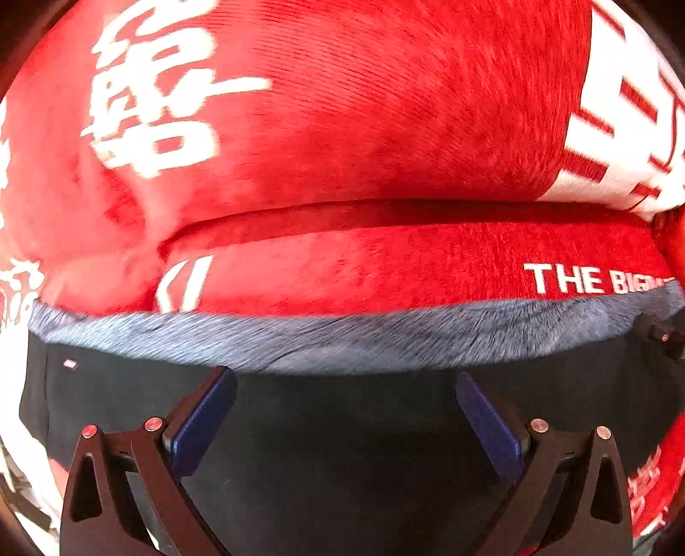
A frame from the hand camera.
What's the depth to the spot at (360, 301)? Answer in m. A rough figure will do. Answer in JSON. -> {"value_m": 0.13}
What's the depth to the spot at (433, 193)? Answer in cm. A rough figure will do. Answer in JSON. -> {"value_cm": 14}
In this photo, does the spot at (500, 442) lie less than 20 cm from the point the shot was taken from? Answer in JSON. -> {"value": true}
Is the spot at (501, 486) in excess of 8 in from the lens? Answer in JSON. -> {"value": false}
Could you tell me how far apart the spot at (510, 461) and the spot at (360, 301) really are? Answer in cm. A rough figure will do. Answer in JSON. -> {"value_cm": 10}
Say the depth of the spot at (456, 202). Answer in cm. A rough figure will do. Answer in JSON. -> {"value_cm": 14}
